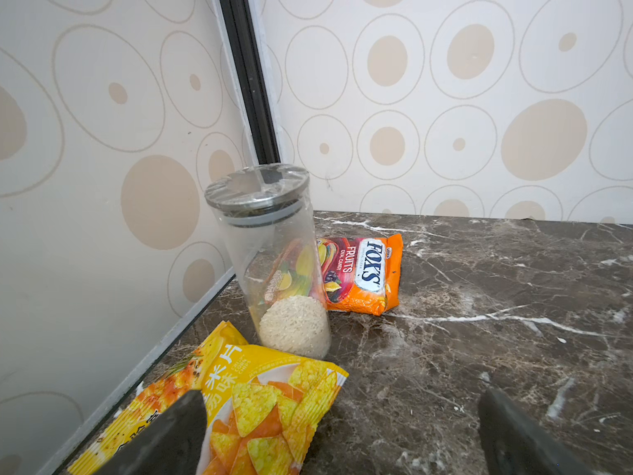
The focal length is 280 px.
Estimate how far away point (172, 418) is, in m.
0.078
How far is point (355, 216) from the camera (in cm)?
47.5
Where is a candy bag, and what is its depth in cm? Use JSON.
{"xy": [358, 275], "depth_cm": 29.7}
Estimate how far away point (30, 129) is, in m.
0.219
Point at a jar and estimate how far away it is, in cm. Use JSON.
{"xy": [276, 266], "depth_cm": 19.1}
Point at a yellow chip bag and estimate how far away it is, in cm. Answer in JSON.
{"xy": [258, 413], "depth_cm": 17.8}
